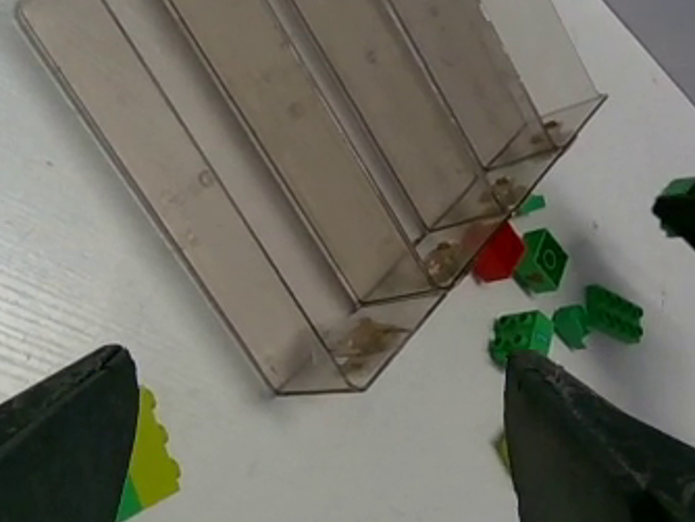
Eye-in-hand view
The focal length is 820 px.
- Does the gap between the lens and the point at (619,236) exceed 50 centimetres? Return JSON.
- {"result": true}
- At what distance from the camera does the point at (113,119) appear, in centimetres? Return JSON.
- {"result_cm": 38.4}
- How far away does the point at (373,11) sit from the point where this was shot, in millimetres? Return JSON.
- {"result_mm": 521}
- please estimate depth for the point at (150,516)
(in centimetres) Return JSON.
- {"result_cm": 36.2}
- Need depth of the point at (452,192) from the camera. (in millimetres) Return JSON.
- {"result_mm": 540}
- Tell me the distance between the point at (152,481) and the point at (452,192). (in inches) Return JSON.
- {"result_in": 11.4}
